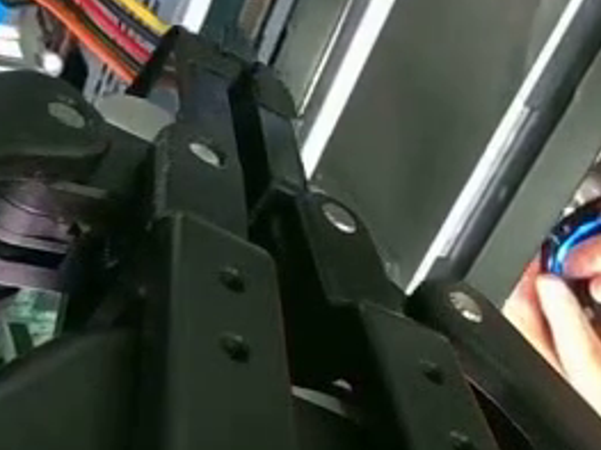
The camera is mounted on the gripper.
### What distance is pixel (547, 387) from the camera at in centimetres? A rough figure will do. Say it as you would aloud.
twelve centimetres

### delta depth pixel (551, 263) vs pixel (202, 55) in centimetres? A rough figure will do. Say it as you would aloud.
thirty-five centimetres

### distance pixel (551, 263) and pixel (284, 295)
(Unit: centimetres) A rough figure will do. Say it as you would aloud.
forty centimetres

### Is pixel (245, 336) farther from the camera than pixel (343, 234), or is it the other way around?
pixel (343, 234)

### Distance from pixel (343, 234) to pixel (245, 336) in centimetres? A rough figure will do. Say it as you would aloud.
four centimetres

